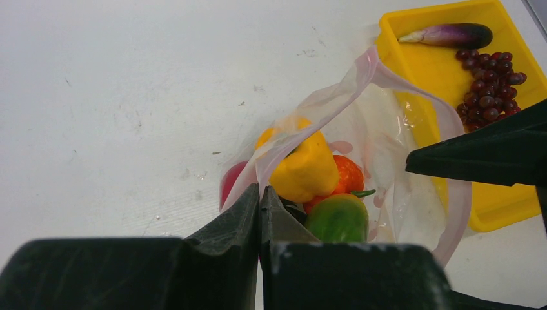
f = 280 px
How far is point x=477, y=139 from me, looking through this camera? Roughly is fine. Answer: Seen from the camera, point x=477, y=139 lies at a depth of 15 cm.
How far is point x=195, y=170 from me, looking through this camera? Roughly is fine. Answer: Seen from the camera, point x=195, y=170 lies at a depth of 41 cm.
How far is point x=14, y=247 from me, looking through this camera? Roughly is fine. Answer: Seen from the camera, point x=14, y=247 lies at a depth of 36 cm.
